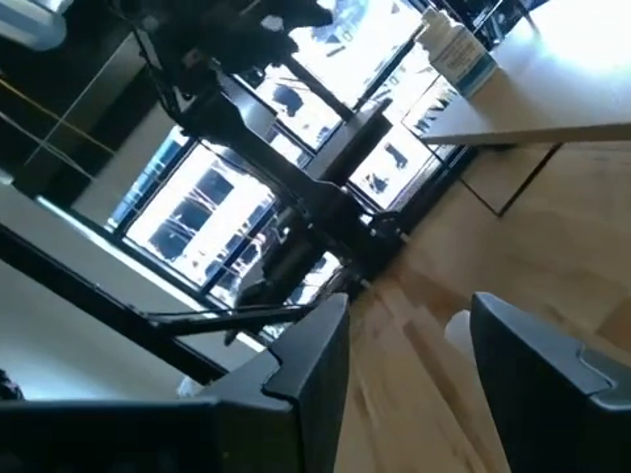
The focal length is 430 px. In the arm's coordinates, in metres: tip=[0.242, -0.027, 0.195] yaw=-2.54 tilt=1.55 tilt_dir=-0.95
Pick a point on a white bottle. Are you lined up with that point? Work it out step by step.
White bottle: at (463, 61)
Where the gripper would land, going straight down: below the picture
Error right in the picture: about 0.097 m
Error up in the picture: about 0.380 m
Picture right, in the arm's axes = (cos(yaw), sin(yaw)) = (cos(-2.54), sin(-2.54)) = (-0.824, -0.566)
Picture up, in the arm's axes = (-sin(yaw), cos(yaw)) = (0.566, -0.824)
Move = error right * picture right + error up * picture up = 0.097 * (-0.824, -0.566) + 0.380 * (0.566, -0.824) = (0.135, -0.368) m
Goal = tip + move = (0.242, -0.027) + (0.135, -0.368) = (0.377, -0.395) m
Length of the move = sqrt(0.135^2 + (-0.368)^2) = 0.392 m
Lined up (within 0.02 m)? 0.392 >= 0.02, so no
